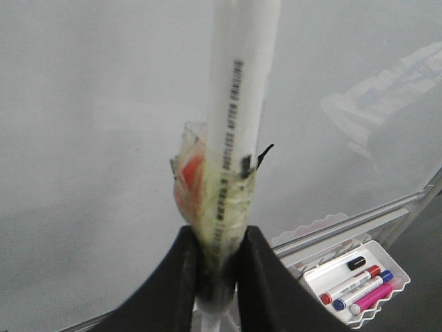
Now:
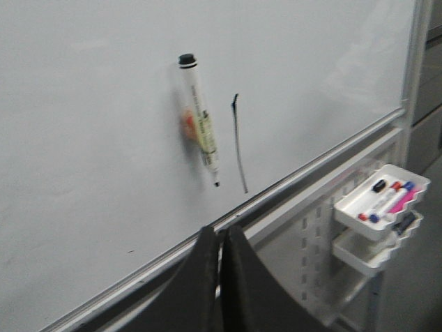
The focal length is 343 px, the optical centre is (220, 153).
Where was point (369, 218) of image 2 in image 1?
[333, 303]
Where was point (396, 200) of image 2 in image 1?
[368, 289]
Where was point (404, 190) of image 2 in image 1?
[380, 280]
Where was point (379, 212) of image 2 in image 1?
[346, 300]
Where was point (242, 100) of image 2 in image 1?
[270, 151]
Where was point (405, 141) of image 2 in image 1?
[404, 226]
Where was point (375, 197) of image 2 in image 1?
[347, 277]
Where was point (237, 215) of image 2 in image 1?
hidden
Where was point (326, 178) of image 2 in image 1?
[311, 249]
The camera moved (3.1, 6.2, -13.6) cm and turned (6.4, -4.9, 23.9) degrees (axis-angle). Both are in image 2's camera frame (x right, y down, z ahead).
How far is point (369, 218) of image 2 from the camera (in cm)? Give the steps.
Same point in image 1: (333, 303)
Lens distortion: small
With the camera's turn undone = (333, 303) rotated by (-6.4, 4.9, -23.9) degrees = (437, 285)
Disparity in x = 437 − 369 = 68 px
Pixels from centre = 437 − 220 = 217 px
Depth = (focal length × move right − pixels from centre × move ahead) / disparity = (343 × 3.1 − 217 × (-13.6)) / 68 = (1063.3 − (-2951.2)) / 68 = 4014.5 / 68 = 59.0 cm
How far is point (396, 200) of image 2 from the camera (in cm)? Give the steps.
Same point in image 1: (368, 289)
Lens distortion: small
With the camera's turn undone = (368, 289) rotated by (-6.4, 4.9, -23.9) degrees = (466, 256)
Disparity in x = 466 − 396 = 70 px
Pixels from centre = 466 − 220 = 246 px
Depth = (focal length × move right − pixels from centre × move ahead) / disparity = (343 × 3.1 − 246 × (-13.6)) / 70 = (1063.3 − (-3345.6)) / 70 = 4408.9 / 70 = 63.0 cm
